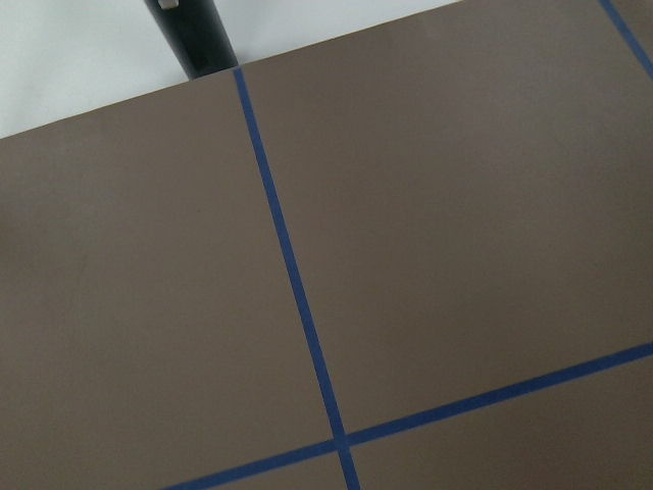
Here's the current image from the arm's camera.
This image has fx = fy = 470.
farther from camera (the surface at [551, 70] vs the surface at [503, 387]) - the surface at [551, 70]
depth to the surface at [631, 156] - 44.5 cm
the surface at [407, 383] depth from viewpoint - 39.9 cm
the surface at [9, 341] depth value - 43.8 cm
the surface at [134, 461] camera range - 39.7 cm
